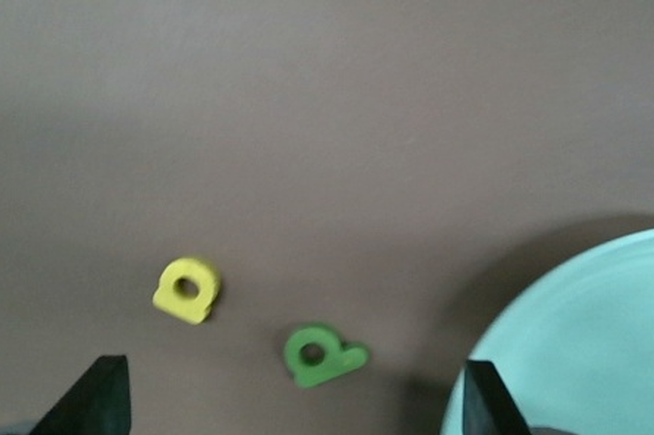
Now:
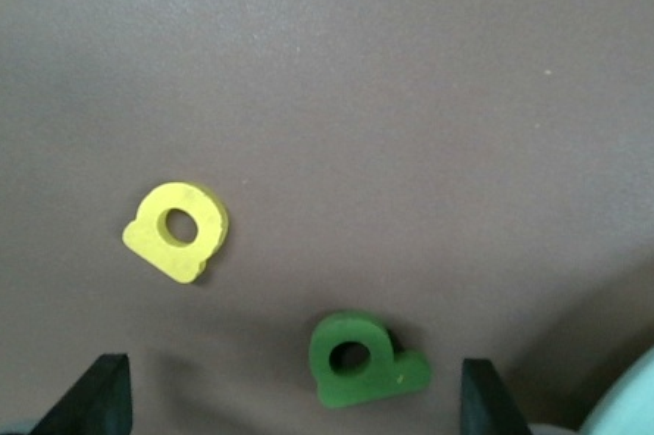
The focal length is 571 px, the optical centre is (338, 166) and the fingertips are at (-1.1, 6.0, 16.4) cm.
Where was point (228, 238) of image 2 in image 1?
[221, 288]
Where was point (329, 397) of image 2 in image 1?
[302, 380]
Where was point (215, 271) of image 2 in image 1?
[216, 311]
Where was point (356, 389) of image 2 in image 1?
[319, 372]
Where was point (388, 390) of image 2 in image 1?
[341, 370]
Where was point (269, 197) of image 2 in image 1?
[243, 256]
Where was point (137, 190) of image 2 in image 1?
[157, 268]
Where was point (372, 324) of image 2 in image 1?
[324, 329]
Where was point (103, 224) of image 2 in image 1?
[138, 294]
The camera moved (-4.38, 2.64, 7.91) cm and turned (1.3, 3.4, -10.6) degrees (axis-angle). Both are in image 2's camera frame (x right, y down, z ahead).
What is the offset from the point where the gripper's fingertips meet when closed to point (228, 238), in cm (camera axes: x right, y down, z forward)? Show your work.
Same point in image 1: (221, 288)
Lens distortion: small
Without the rotation = (221, 288) rotated by (-1.3, -3.4, 10.6) degrees = (163, 276)
Disparity in x = 163 - 228 = -65 px
Pixels from centre = 163 - 338 = -175 px
Depth = (focal length · move right - pixels from centre · move ahead) / disparity = (571 · (-4.38) - (-175) · 7.91) / (-65) = (-2500.98 - (-1384.25)) / (-65) = -1116.73 / (-65) = 17.2 cm
Right of the camera = (x - centre x) · depth / focal length = (228 - 338) · 17.2 / 571 = -3.3 cm
Down from the camera = (y - centre y) · depth / focal length = (238 - 166) · 17.2 / 571 = 2.2 cm
From the fingertips = (right, down, depth) - fingertips = (-3.3, 2.2, 17.2) - (-1.1, 6.0, 16.4) = (-2.2, -3.8, 0.8) cm
Is that point where the fingertips would close? no
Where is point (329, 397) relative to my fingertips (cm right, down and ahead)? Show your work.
Same point in image 1: (302, 380)
Lens distortion: small
Without the rotation = (302, 380) rotated by (-1.3, -3.4, 10.6) degrees = (227, 383)
Disparity in x = 227 - 329 = -102 px
Pixels from centre = 227 - 338 = -111 px
Depth = (focal length · move right - pixels from centre · move ahead) / disparity = (571 · (-4.38) - (-111) · 7.91) / (-102) = (-2500.98 - (-878.01)) / (-102) = -1622.97 / (-102) = 15.9 cm
Right of the camera = (x - centre x) · depth / focal length = (329 - 338) · 15.9 / 571 = -0.3 cm
Down from the camera = (y - centre y) · depth / focal length = (397 - 166) · 15.9 / 571 = 6.4 cm
From the fingertips = (right, down, depth) - fingertips = (-0.3, 6.4, 15.9) - (-1.1, 6.0, 16.4) = (0.8, 0.4, -0.5) cm
Is that point where the fingertips would close? yes
